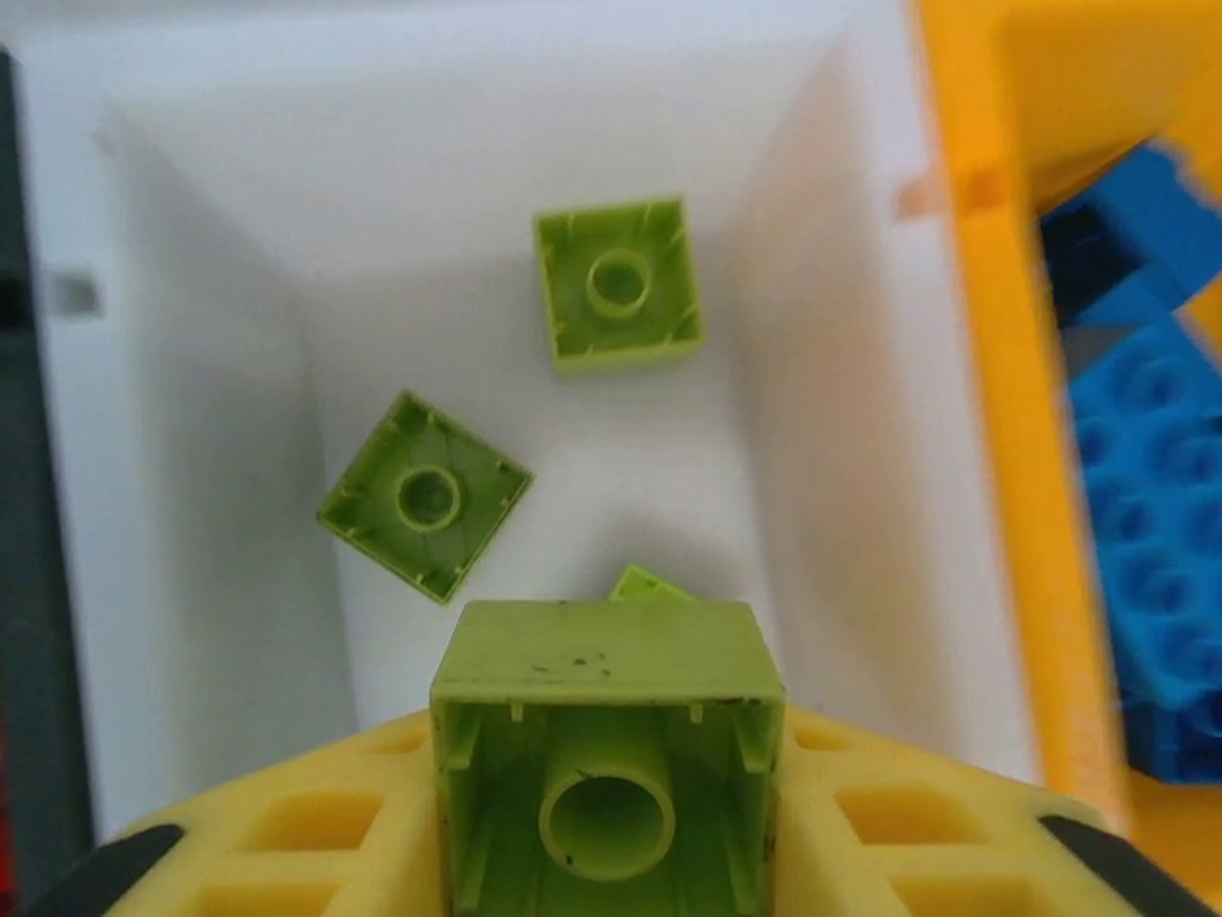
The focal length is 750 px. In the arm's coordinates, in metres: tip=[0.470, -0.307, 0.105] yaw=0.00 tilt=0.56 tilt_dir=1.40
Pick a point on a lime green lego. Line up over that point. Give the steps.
Lime green lego: pixel (608, 736)
Spot straight below the gripper: (606, 744)
Gap right in the picture ≈ -0.002 m
Gap up in the picture ≈ 0.006 m
Picture right, in the arm's axes = (cos(yaw), sin(yaw)) = (cos(0.00), sin(0.00)) = (1.000, 0.000)
Picture up, in the arm's axes = (-sin(yaw), cos(yaw)) = (0.000, 1.000)
Move = gap right × picture right + gap up × picture up = -0.002 × (1.000, 0.000) + 0.006 × (0.000, 1.000) = (-0.002, 0.006) m
New position = tip + move = (0.470, -0.307) + (-0.002, 0.006) = (0.468, -0.301) m
Distance to move = √((-0.002)² + 0.006²) = 0.006 m
Already lined up (within 0.02 m)? 0.006 < 0.02, so yes
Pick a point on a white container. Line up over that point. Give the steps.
White container: pixel (230, 478)
Spot straight below the gripper: (606, 744)
Gap right in the picture ≈ -0.058 m
Gap up in the picture ≈ 0.036 m
Picture right, in the arm's axes = (cos(yaw), sin(yaw)) = (cos(0.00), sin(0.00)) = (1.000, 0.000)
Picture up, in the arm's axes = (-sin(yaw), cos(yaw)) = (0.000, 1.000)
Move = gap right × picture right + gap up × picture up = -0.058 × (1.000, 0.000) + 0.036 × (0.000, 1.000) = (-0.058, 0.036) m
New position = tip + move = (0.470, -0.307) + (-0.058, 0.036) = (0.412, -0.271) m
Distance to move = √((-0.058)² + 0.036²) = 0.068 m
Already lined up (within 0.02 m)? 0.068 ≥ 0.02, so no
